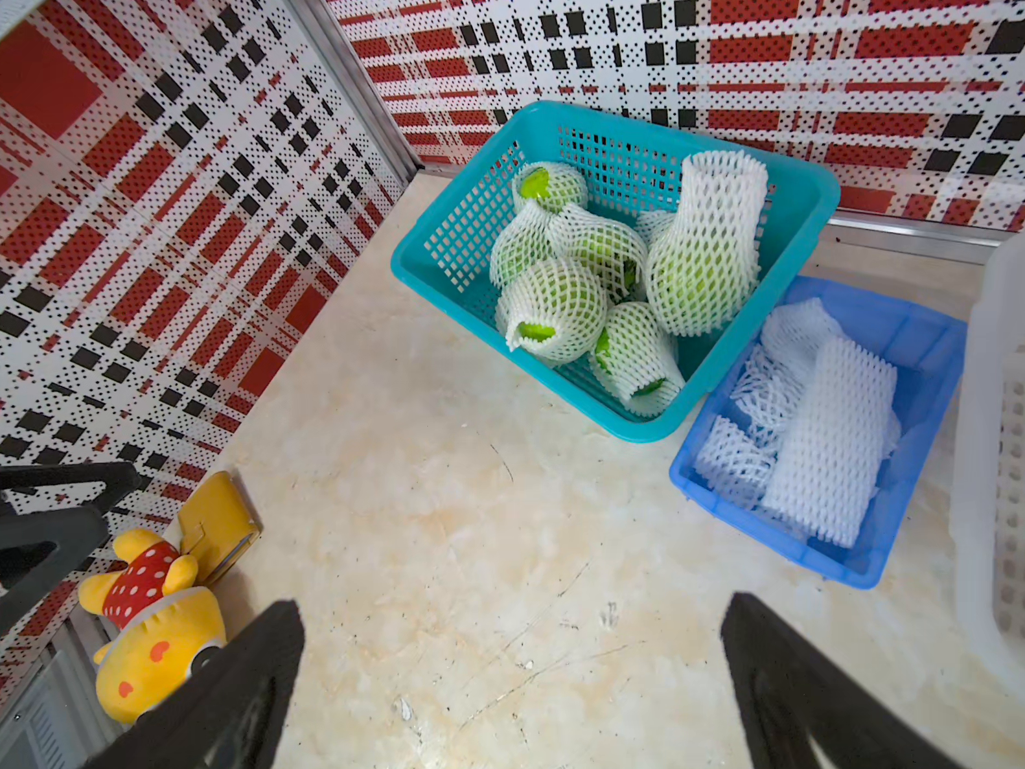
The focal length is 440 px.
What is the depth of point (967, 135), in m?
0.369
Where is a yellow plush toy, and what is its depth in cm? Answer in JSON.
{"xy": [159, 646], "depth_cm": 40.6}
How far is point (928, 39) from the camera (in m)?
0.330
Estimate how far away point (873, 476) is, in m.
0.305
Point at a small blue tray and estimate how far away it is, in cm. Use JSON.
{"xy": [926, 337], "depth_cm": 32.0}
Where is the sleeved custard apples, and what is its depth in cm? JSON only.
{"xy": [556, 310], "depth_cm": 33.7}
